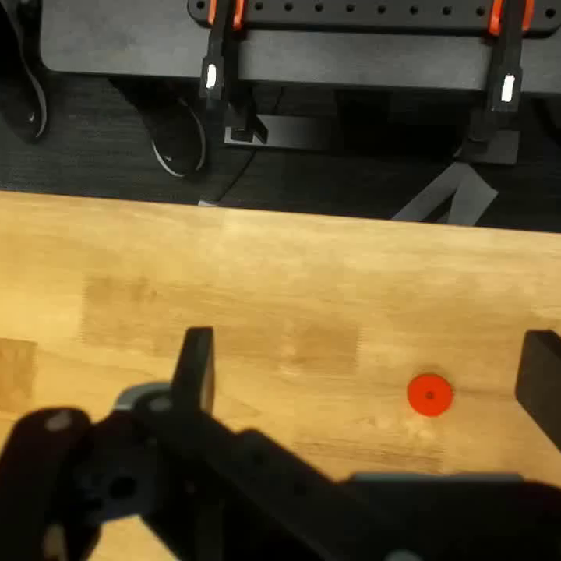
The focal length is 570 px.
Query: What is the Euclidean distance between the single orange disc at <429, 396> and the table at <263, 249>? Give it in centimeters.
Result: 19.6 cm
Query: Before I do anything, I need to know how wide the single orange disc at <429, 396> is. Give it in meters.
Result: 0.039 m
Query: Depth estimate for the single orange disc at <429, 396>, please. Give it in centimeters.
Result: 49.9 cm
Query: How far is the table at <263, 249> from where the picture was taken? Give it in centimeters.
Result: 52.4 cm
